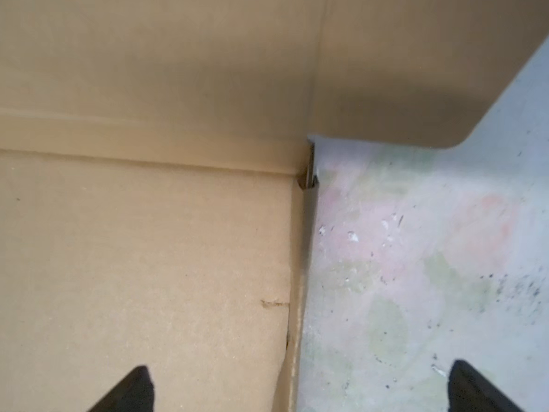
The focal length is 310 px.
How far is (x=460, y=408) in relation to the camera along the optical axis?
0.279 ft

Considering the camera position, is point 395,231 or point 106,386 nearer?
point 395,231

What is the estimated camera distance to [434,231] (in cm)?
18.1

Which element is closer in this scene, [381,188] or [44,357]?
[381,188]

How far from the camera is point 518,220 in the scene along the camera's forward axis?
17.8cm

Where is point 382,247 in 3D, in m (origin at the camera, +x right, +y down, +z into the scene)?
(0.065, 0.023, 0.183)

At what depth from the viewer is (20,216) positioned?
0.608 ft

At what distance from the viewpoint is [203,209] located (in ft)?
0.594

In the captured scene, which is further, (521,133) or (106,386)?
(106,386)

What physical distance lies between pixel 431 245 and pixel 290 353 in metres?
0.105

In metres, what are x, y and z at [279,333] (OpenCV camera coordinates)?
(0.004, 0.072, 0.194)

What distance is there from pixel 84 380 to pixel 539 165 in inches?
11.70

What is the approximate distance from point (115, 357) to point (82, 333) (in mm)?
24

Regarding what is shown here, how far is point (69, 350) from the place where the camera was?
7.87 inches

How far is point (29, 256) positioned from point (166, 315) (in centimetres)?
8.4

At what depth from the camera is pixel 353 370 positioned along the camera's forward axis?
0.198 metres

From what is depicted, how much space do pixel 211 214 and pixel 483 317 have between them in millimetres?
175

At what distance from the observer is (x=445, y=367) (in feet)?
0.642

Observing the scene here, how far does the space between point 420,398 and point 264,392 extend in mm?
100

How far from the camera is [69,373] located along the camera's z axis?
7.98 inches

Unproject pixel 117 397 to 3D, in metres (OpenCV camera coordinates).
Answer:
(-0.039, 0.045, 0.083)
